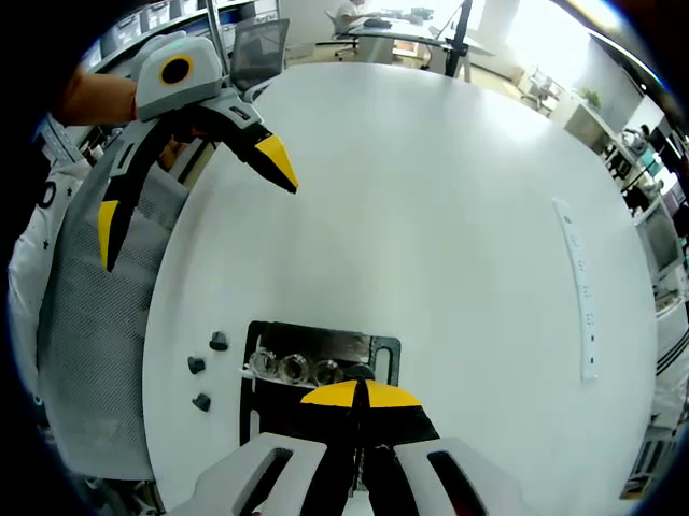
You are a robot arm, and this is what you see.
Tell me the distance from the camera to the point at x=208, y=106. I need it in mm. About 121 mm.
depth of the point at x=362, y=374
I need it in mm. About 121 mm.
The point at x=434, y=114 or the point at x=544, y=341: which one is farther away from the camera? The point at x=434, y=114.
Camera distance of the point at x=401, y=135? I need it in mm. About 289 mm.
